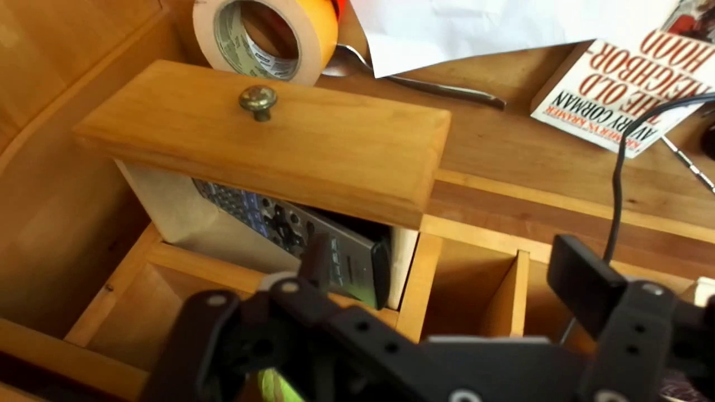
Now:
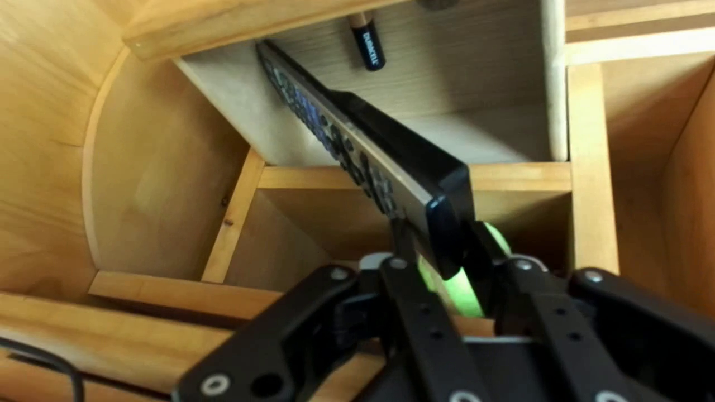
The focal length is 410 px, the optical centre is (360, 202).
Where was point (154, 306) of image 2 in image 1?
[5, 354]
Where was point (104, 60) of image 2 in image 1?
[34, 104]
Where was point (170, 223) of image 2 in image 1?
[48, 264]
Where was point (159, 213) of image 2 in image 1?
[40, 253]
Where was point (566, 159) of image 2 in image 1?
[397, 309]
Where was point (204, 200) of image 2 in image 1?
[92, 245]
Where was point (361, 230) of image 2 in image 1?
hidden
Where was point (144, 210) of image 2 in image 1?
[25, 249]
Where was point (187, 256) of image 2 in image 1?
[55, 298]
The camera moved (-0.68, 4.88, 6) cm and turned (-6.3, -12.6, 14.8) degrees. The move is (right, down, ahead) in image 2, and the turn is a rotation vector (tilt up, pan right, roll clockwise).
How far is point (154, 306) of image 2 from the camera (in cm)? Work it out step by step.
Same point in image 1: (5, 354)
Lens distortion: small
Corrected for the turn = (5, 354) rotated by (6.3, 12.6, -14.8) degrees = (183, 349)
Shift in y = 349 - 306 = 43 px
Pixels from centre = 349 - 202 = 147 px
Depth = (focal length * move down - pixels from centre * move ahead) / shift = (410 * 4.88 - 147 * 6) / 43 = (2000.8 - 882) / 43 = 1118.8 / 43 = 26.0 cm
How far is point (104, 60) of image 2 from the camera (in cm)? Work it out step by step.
Same point in image 1: (34, 104)
Lens distortion: small
Corrected for the turn = (34, 104) rotated by (6.3, 12.6, -14.8) degrees = (139, 139)
Shift in y = 139 - 60 = 79 px
Pixels from centre = 139 - 202 = -63 px
Depth = (focal length * move down - pixels from centre * move ahead) / shift = (410 * 4.88 - (-63) * 6) / 79 = (2000.8 - (-378)) / 79 = 2378.8 / 79 = 30.1 cm
